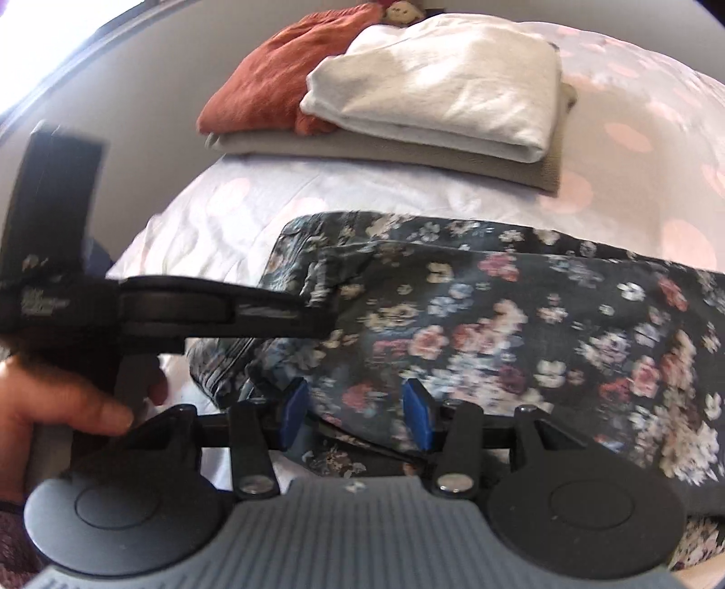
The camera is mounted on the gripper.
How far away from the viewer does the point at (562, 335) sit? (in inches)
6.9 in

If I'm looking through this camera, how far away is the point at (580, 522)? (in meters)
0.040 m

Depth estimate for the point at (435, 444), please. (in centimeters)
8.6 cm

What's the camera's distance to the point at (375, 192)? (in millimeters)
332 mm

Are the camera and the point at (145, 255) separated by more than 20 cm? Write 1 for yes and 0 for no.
1

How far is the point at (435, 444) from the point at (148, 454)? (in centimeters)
7.2 cm

